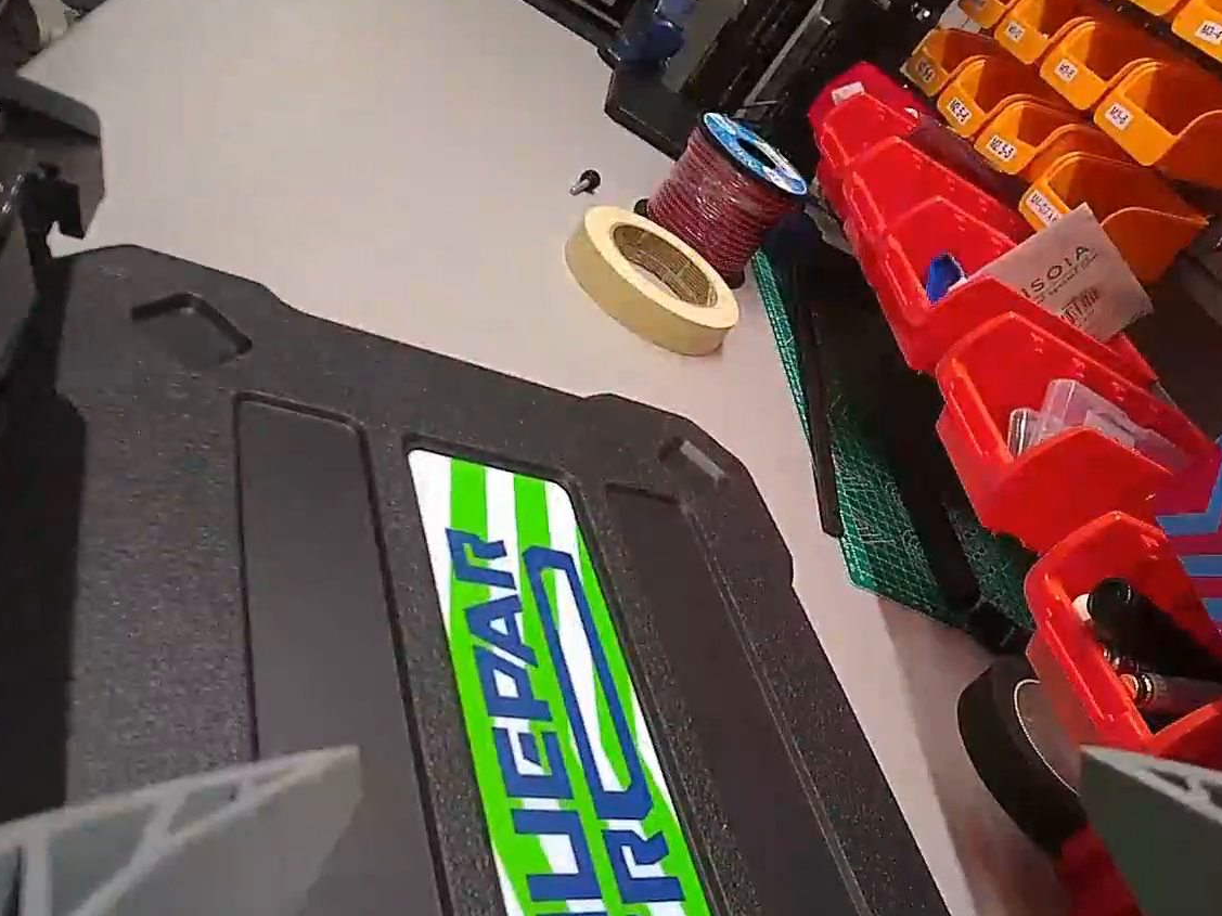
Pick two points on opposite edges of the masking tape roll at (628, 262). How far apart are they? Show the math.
Physical size ≈ 11.1 cm
Opposite edges: (575, 231), (729, 332)
Size in pixels = √((729 − 575)² + (332 − 231)²) = 184 px
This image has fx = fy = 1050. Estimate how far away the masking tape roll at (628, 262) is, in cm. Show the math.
Depth = focal length × physical size ÷ size in pixels = 1050 × 11.1 ÷ 184 = 63.3 cm
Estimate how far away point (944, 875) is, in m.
0.432
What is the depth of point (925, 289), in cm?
62.2
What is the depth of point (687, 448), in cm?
31.8
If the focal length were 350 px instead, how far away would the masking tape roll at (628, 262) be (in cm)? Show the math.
Depth = focal length × physical size ÷ size in pixels = 350 × 11.1 ÷ 184 = 21.1 cm
